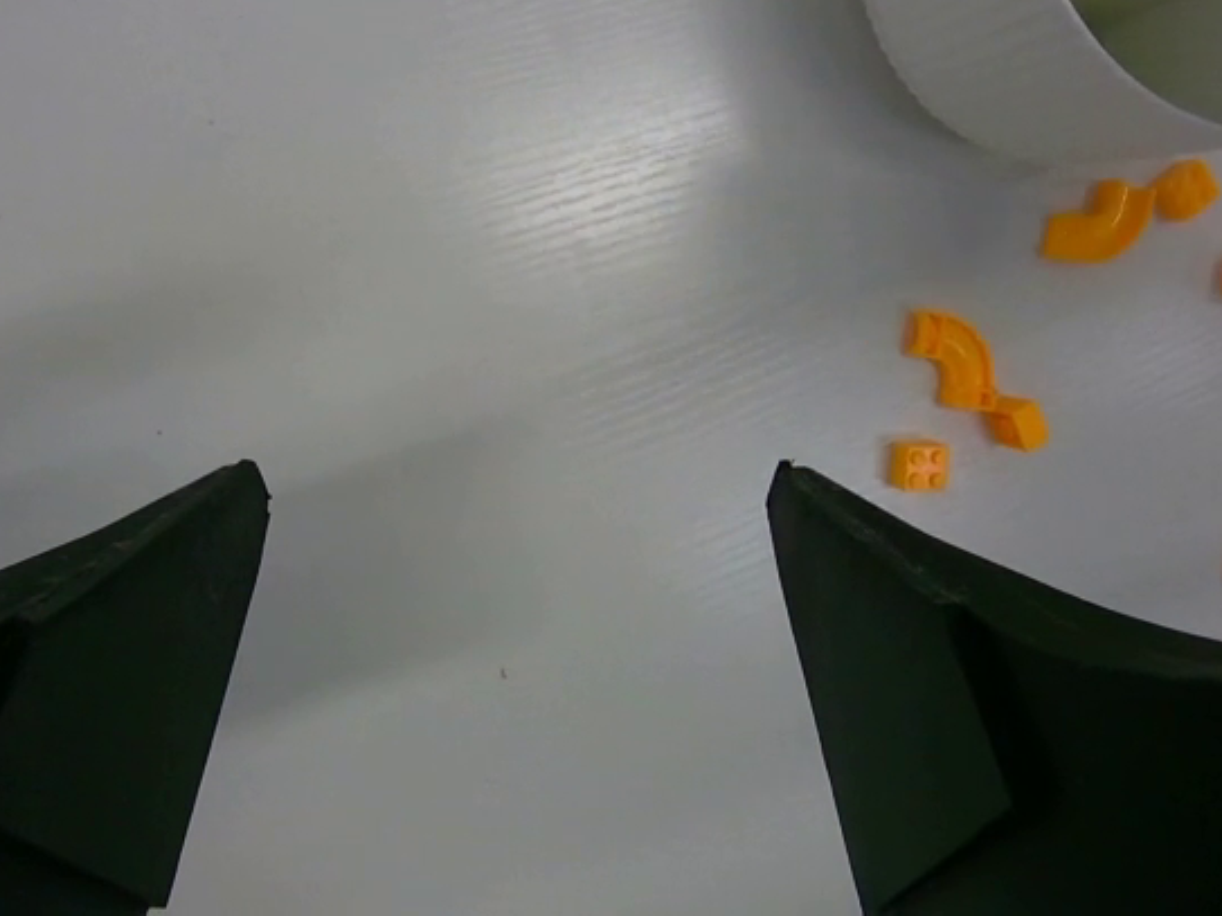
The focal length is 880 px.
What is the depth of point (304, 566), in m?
0.275
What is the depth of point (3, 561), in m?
0.259
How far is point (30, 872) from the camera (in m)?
0.084
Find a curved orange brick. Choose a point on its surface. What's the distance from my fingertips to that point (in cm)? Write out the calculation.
Where the fingertips would meet: at (513, 486), depth: about 14.9 cm
Curved orange brick: at (1092, 235), depth: about 30.6 cm
Ahead = object depth - fingertip depth = 30.6 - 14.9 = 15.7 cm
Right of the fingertips: about 19.5 cm
Down from the fingertips: about -6.8 cm
Straight-line distance = sqrt(ahead^2 + right^2 + down^2) = sqrt(15.7^2 + 19.5^2 + (-6.8)^2) = 25.9 cm
